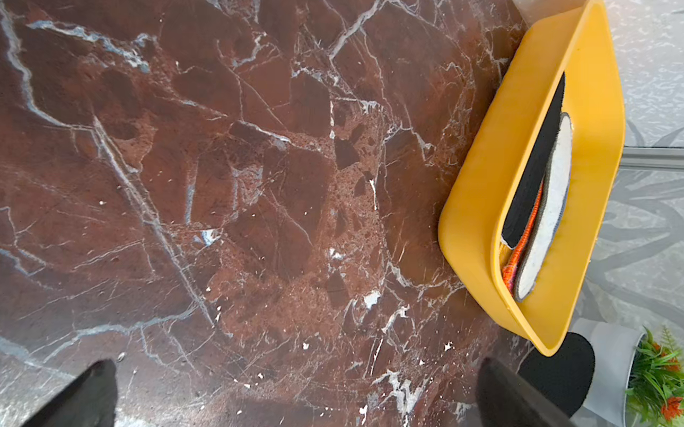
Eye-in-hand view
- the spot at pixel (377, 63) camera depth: 30.2 centimeters.
